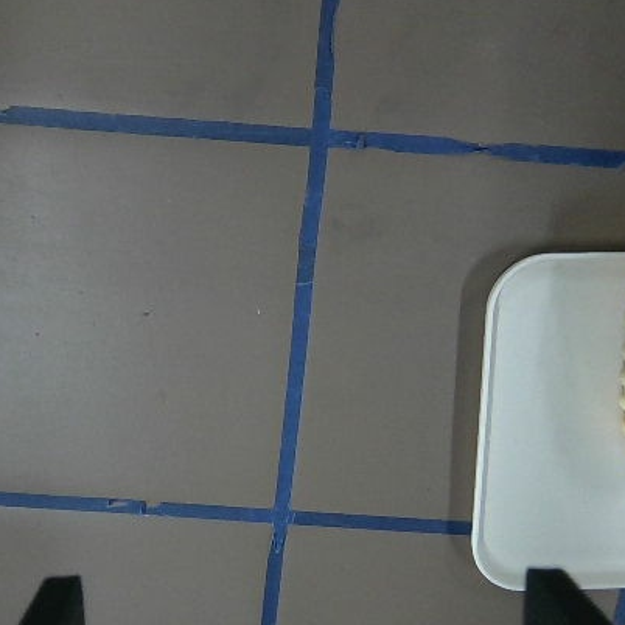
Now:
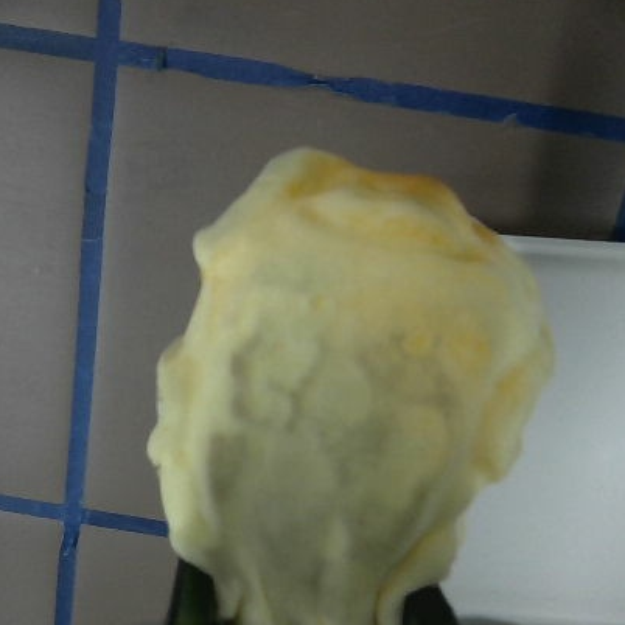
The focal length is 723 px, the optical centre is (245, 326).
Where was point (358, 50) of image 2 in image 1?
[510, 124]
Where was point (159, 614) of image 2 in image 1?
[355, 604]
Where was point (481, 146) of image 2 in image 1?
[604, 188]
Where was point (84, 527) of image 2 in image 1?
[291, 527]
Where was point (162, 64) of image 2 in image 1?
[362, 144]
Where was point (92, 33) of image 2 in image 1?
[308, 125]
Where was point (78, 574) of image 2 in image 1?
[285, 571]
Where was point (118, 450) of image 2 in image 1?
[322, 456]
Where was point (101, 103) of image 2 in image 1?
[314, 177]
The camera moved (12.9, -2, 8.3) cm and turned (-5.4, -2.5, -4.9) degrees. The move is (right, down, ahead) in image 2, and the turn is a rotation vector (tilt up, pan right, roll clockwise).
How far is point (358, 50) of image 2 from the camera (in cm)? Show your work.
Match in image 1: (510, 124)
Lens distortion: small
Corrected for the turn = (510, 124) rotated by (5.4, 2.5, 4.9) degrees = (575, 70)
Disparity in x = 575 - 358 = 217 px
Pixels from centre = 575 - 245 = 330 px
Depth = (focal length * move right - pixels from centre * move ahead) / disparity = (723 * 12.9 - 330 * 8.3) / 217 = (9326.7 - 2739) / 217 = 6587.7 / 217 = 30.4 cm
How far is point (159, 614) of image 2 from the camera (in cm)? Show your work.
Match in image 1: (355, 604)
Lens distortion: small
Corrected for the turn = (355, 604) rotated by (5.4, 2.5, 4.9) degrees = (363, 539)
Disparity in x = 363 - 159 = 204 px
Pixels from centre = 363 - 245 = 118 px
Depth = (focal length * move right - pixels from centre * move ahead) / disparity = (723 * 12.9 - 118 * 8.3) / 204 = (9326.7 - 979.4) / 204 = 8347.3 / 204 = 40.9 cm
